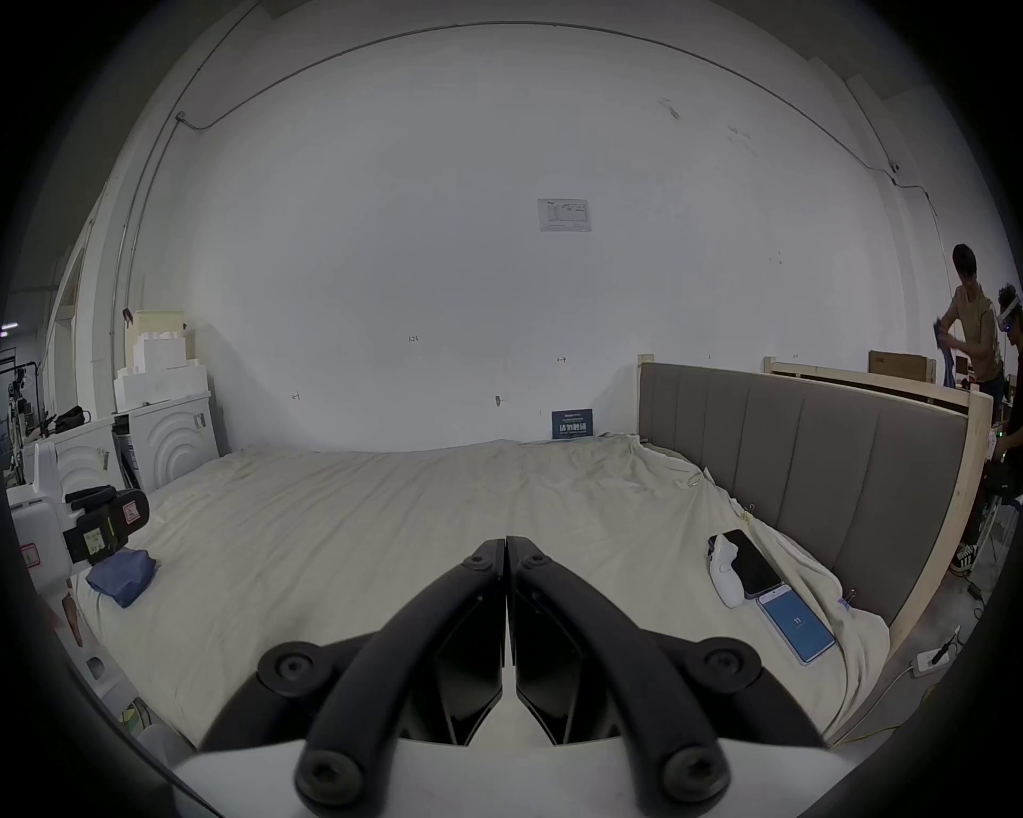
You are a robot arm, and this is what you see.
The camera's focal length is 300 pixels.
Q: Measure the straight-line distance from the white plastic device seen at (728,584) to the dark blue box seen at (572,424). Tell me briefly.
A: Around 95.9 cm.
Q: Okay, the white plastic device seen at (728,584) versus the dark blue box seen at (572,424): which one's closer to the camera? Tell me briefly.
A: That's the white plastic device.
